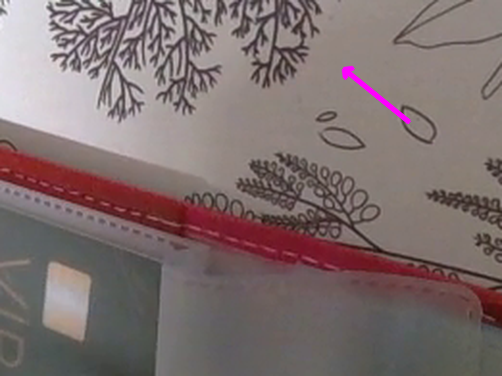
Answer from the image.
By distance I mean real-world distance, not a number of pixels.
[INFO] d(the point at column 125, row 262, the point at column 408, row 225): 4.1 cm
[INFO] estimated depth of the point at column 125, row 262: 11.0 cm
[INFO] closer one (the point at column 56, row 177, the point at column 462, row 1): the point at column 462, row 1
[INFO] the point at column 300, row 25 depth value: 9.8 cm
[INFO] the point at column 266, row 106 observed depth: 10.3 cm
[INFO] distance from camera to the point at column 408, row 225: 9.6 cm
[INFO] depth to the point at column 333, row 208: 10.0 cm
